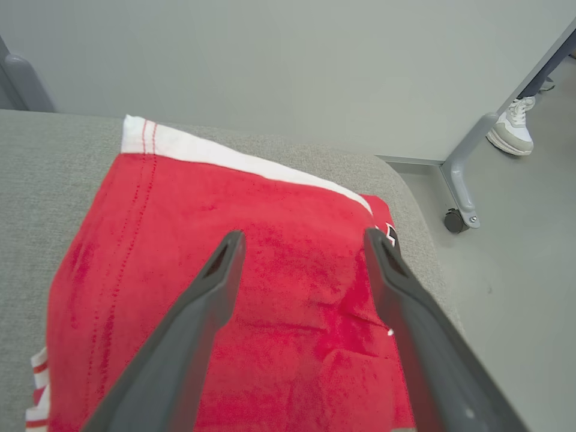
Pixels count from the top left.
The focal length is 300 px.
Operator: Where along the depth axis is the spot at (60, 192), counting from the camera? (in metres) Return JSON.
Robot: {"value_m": 0.224}
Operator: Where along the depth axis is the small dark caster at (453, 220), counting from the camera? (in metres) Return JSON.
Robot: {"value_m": 0.771}
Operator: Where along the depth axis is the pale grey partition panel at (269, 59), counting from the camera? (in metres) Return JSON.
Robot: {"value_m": 0.532}
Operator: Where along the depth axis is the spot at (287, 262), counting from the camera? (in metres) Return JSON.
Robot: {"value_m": 0.152}
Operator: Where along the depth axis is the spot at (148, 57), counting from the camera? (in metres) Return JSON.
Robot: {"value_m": 0.511}
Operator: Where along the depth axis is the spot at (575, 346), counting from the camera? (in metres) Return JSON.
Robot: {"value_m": 0.632}
